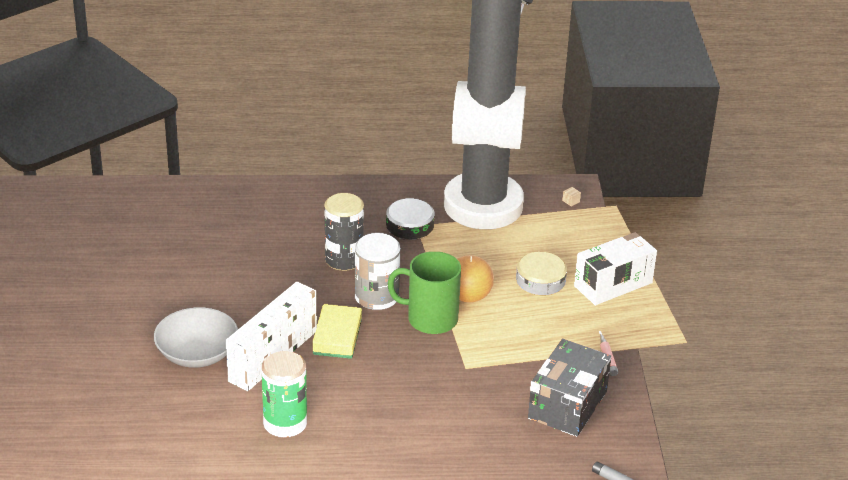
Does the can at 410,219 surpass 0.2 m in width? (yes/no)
no

